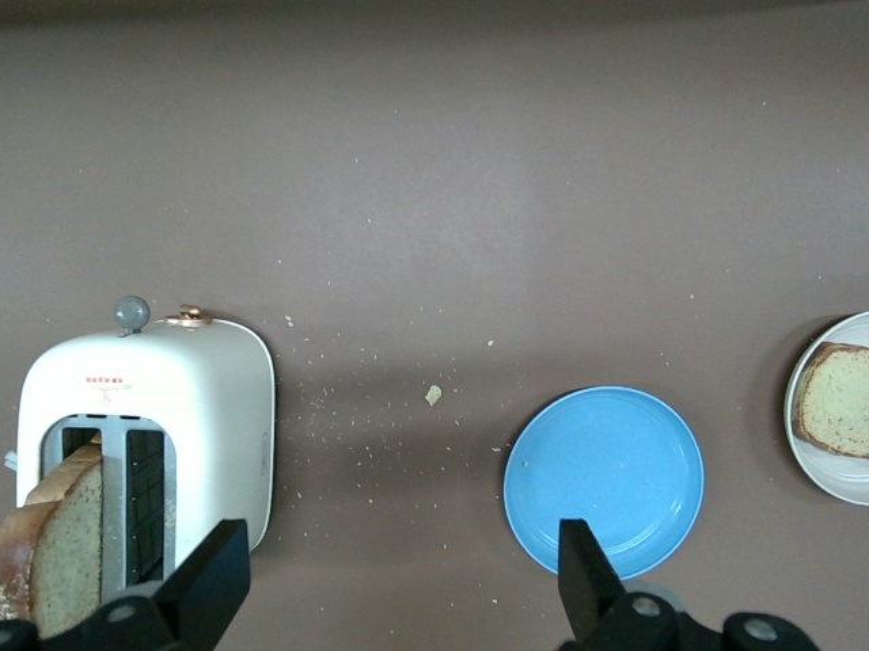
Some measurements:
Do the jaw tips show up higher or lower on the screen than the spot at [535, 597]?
higher
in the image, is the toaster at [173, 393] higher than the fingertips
yes
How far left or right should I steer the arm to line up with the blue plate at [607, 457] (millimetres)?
right by 178 millimetres
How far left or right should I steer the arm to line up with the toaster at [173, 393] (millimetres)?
left by 166 millimetres
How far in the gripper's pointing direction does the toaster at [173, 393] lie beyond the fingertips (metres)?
0.183 metres
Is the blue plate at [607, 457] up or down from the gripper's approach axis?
down
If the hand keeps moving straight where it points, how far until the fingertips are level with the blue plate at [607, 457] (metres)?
0.354 metres
